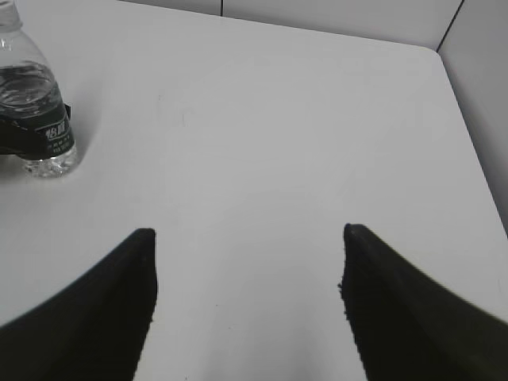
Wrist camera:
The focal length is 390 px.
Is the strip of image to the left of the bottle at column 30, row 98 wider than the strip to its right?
No.
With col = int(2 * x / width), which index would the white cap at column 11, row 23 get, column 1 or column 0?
Column 0.
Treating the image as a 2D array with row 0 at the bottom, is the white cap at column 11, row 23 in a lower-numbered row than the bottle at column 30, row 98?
No.
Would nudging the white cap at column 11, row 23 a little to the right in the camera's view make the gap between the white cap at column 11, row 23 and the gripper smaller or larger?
Smaller.
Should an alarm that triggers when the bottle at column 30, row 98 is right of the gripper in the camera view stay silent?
Yes.
